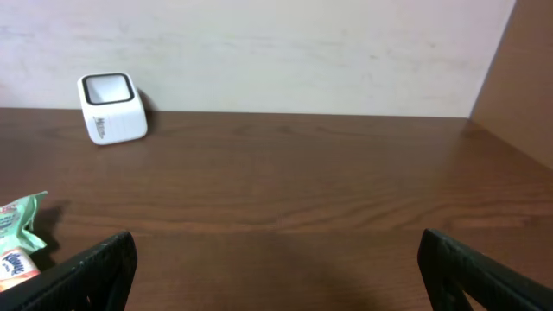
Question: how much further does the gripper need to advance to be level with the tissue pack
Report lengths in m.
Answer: 0.151 m.

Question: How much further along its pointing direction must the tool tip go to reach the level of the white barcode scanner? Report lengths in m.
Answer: 0.359 m.

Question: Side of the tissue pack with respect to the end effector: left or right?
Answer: Left.

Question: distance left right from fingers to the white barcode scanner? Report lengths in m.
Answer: 0.258 m left.

